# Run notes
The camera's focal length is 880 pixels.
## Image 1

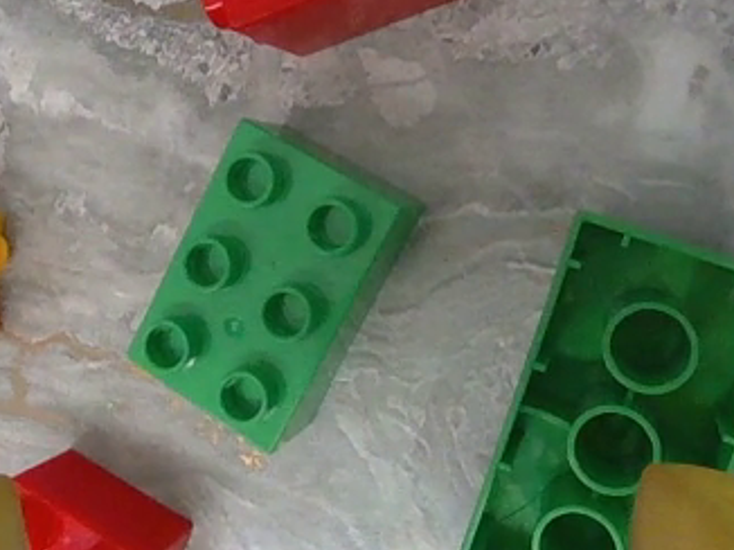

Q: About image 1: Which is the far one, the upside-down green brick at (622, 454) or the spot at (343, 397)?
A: The spot at (343, 397)
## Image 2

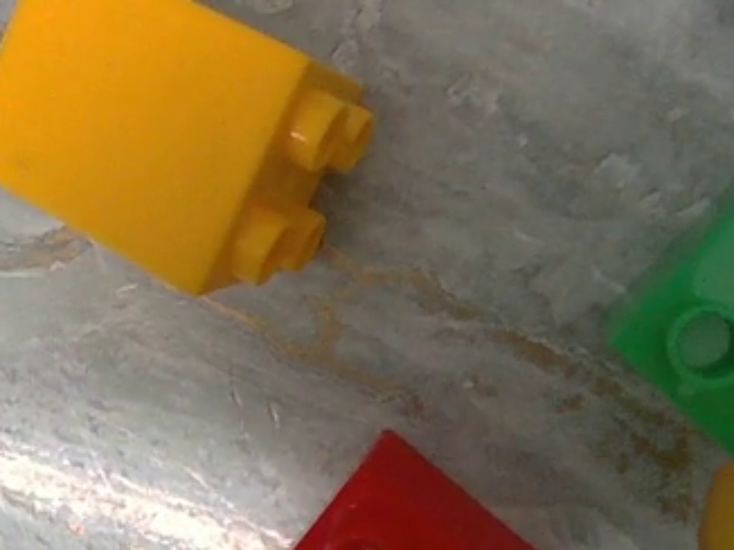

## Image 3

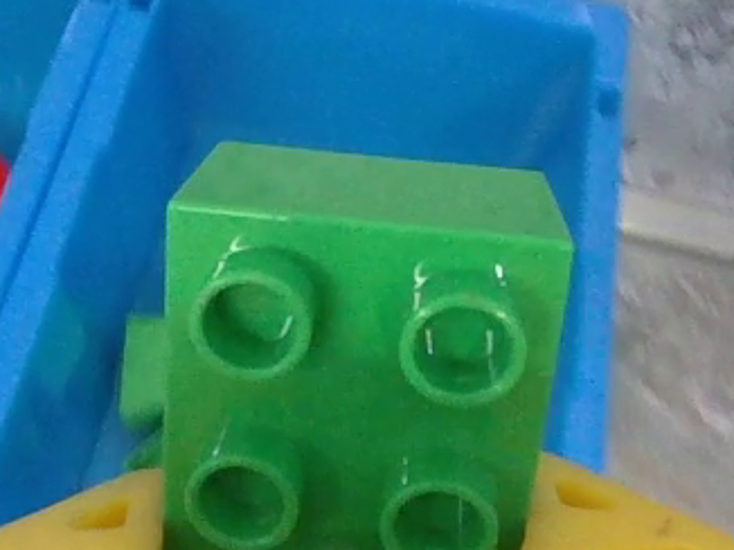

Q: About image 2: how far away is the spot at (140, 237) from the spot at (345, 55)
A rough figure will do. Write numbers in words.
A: Forty-five millimetres
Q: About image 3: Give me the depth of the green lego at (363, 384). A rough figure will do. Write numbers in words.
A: Seventy-five millimetres
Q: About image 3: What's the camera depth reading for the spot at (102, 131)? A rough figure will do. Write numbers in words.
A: Two hundred thirty-two millimetres
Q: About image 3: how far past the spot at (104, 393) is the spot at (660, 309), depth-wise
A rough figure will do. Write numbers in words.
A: Sixty-three millimetres
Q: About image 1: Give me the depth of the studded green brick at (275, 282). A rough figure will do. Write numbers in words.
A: One hundred forty-seven millimetres
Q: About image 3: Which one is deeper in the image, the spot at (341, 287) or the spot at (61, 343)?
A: The spot at (61, 343)
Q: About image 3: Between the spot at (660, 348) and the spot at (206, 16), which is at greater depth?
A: The spot at (660, 348)
